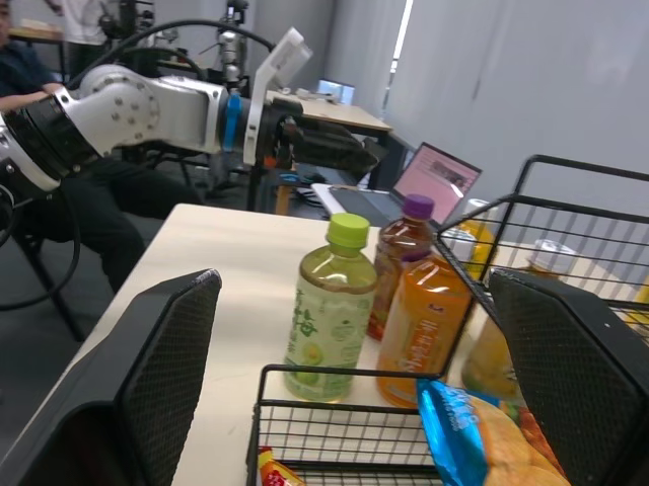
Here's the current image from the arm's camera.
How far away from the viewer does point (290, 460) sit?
10.9 in
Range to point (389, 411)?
10.3 in
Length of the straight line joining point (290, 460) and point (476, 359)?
7.5 in
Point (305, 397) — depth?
13.2 in
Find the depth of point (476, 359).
14.4 in
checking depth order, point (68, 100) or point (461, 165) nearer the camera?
point (68, 100)
